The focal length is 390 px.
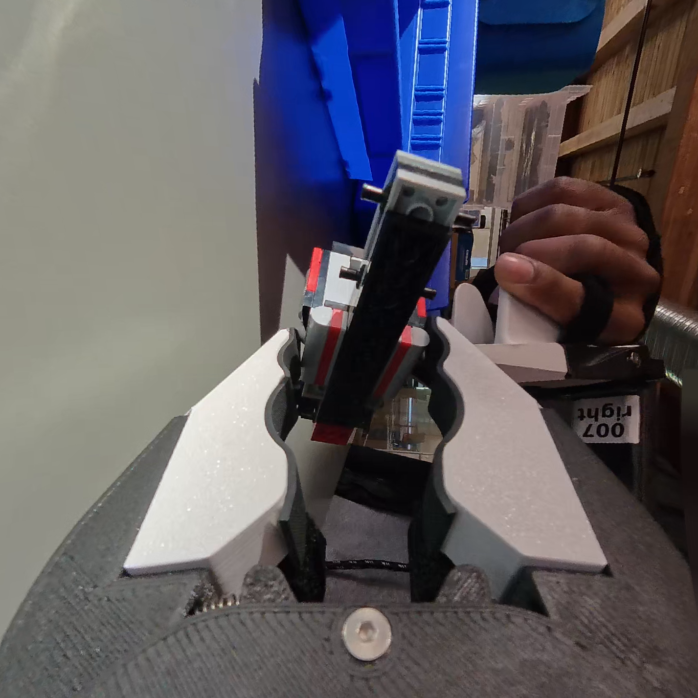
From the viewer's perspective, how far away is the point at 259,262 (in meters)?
0.176

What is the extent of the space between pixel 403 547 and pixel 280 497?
0.301 meters

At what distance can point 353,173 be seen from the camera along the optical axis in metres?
0.334

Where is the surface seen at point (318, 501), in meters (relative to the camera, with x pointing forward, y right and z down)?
(0.297, -0.023, 0.117)

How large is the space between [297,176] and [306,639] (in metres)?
0.216

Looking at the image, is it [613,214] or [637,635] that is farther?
[613,214]

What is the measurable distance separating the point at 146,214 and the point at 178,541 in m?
0.081

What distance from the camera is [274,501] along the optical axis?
0.233 ft

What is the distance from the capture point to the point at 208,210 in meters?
0.134

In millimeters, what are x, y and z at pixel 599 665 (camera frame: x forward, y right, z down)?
(44, 30, 38)

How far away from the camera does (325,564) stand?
284 mm

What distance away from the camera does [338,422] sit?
0.527 feet

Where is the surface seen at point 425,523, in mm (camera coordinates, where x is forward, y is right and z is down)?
(80, 16, 37)

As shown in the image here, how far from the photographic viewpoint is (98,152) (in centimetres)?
9.0

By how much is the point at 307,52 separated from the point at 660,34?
6716 mm

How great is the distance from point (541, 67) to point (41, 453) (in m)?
0.643

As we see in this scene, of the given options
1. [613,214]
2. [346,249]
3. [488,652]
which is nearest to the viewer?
[488,652]

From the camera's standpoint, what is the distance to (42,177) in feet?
0.254

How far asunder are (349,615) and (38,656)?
4.1cm

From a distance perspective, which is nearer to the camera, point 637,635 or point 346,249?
point 637,635

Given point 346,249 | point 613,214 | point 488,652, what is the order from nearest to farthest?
1. point 488,652
2. point 346,249
3. point 613,214

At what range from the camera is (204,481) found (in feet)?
0.248
